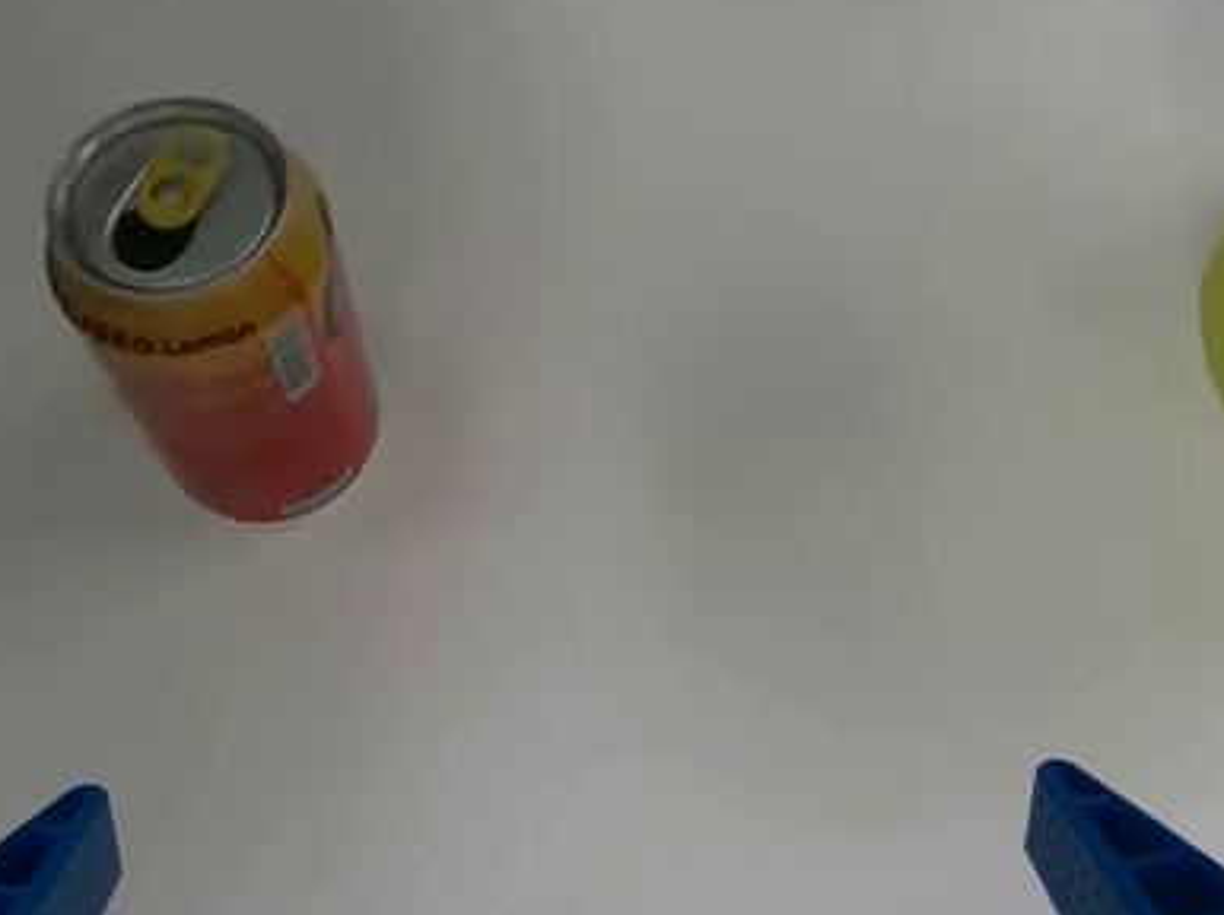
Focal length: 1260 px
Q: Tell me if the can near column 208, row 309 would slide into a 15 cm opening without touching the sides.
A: yes
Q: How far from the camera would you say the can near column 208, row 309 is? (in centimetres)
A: 27.3 cm
